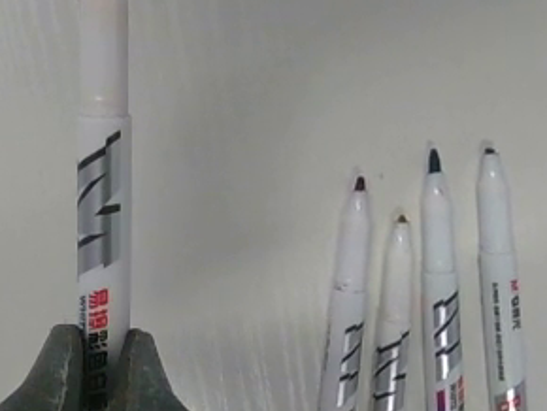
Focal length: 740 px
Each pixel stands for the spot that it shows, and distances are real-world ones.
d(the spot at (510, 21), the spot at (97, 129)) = 15 cm
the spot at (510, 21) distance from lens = 23 cm
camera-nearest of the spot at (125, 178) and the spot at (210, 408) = the spot at (125, 178)
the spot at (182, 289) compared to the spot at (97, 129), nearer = the spot at (97, 129)
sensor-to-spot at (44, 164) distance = 20 cm
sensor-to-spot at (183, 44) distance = 21 cm
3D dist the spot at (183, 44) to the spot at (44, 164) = 5 cm
